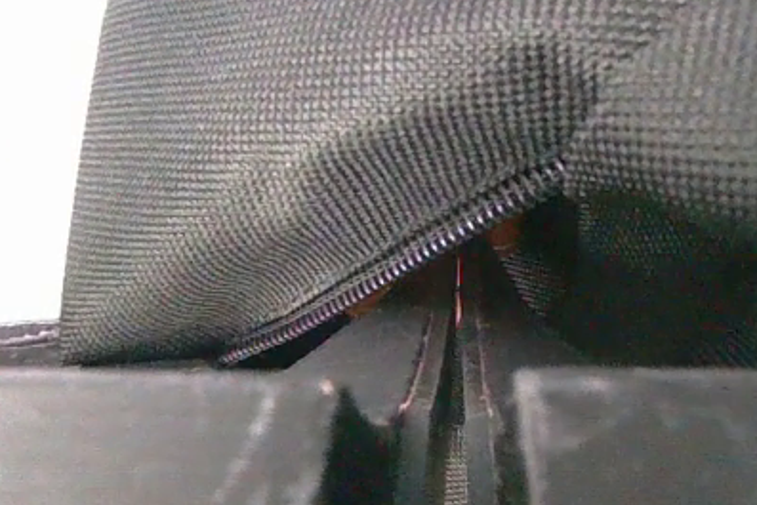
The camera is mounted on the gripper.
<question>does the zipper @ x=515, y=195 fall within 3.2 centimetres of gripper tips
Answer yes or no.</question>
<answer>no</answer>
